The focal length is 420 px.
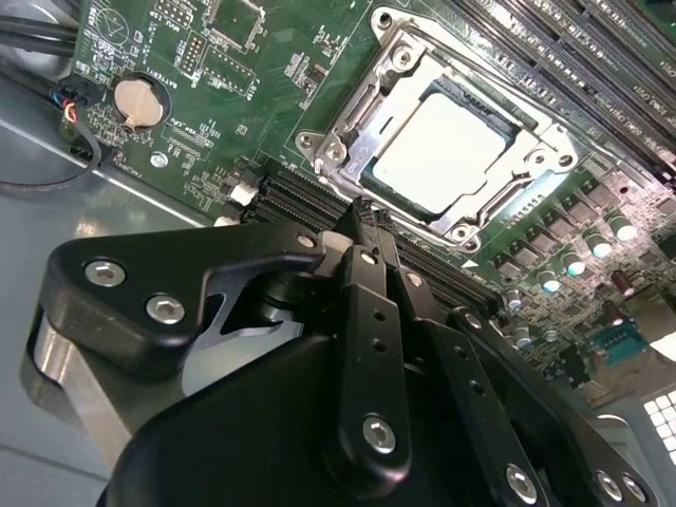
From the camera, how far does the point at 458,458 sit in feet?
0.230

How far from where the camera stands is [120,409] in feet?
0.208

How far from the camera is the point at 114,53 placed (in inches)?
6.45

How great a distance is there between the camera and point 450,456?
0.072 metres

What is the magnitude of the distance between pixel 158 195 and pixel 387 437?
0.176 meters

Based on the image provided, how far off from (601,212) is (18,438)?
9.08 inches

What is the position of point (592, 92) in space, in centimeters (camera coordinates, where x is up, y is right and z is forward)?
(6.0, 9.6, 15.5)

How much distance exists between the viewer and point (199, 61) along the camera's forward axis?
0.163 m

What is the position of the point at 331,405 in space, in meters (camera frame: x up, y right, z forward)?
(-0.025, -0.001, 0.068)

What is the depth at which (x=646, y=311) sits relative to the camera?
0.206m

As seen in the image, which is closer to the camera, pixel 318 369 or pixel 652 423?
pixel 318 369

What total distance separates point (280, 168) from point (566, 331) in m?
0.183

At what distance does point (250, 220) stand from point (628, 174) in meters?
0.167

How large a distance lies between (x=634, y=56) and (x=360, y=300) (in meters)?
0.137

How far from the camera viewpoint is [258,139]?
0.181 meters

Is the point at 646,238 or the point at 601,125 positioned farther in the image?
the point at 646,238

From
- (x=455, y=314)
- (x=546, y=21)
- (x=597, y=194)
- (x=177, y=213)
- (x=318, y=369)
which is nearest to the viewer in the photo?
(x=318, y=369)

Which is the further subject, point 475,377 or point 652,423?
point 652,423

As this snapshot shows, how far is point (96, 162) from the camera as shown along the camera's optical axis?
0.581 feet

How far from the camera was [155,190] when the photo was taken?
202 mm

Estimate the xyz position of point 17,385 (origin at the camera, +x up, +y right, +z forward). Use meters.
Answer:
(-0.039, -0.094, 0.122)

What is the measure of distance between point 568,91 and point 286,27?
108 mm

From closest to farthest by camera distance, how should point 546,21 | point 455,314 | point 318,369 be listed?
1. point 318,369
2. point 455,314
3. point 546,21
